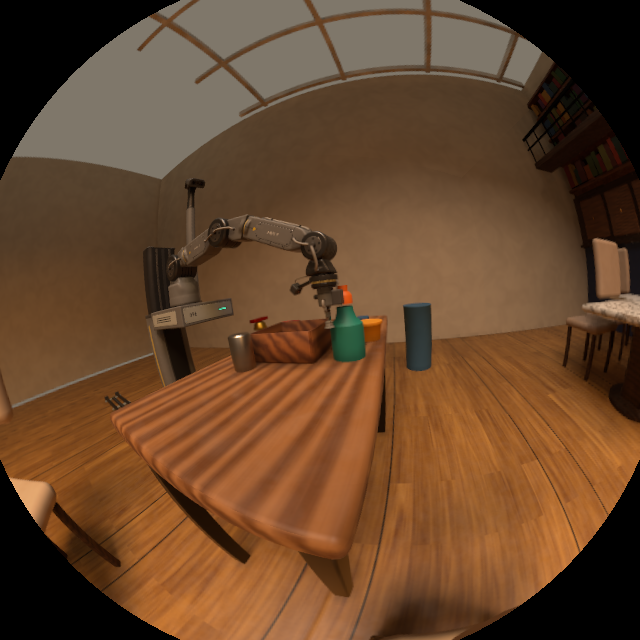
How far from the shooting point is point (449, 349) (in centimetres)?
253.1

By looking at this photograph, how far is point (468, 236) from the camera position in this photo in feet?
8.520

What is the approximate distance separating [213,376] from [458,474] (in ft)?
4.028

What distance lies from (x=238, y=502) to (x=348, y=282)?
3.381 metres

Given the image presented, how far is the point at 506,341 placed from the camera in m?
2.261

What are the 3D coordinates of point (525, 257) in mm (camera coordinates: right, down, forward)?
(3525, -1072, 2256)

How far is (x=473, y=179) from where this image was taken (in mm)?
2323

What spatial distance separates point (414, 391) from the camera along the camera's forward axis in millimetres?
1708

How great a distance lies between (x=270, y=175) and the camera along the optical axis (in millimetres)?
3452

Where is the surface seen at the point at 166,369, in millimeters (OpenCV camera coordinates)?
(-738, 238, 805)

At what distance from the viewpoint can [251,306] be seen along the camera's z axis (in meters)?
4.072

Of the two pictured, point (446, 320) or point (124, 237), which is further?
point (124, 237)

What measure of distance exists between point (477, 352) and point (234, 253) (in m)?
4.627

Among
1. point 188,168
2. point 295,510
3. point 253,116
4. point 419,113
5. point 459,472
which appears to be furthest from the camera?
point 188,168

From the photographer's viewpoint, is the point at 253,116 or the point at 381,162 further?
the point at 253,116

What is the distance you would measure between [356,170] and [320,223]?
1.183 meters

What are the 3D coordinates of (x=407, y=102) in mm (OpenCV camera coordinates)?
(1726, -4291, 2268)

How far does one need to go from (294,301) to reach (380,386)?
3.446 metres

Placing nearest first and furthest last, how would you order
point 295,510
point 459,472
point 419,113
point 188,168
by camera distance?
point 295,510 < point 459,472 < point 419,113 < point 188,168

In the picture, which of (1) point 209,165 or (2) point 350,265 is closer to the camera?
(2) point 350,265

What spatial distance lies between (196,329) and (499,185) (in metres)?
7.311

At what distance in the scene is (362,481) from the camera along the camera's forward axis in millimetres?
170

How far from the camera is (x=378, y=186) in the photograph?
291.2 cm
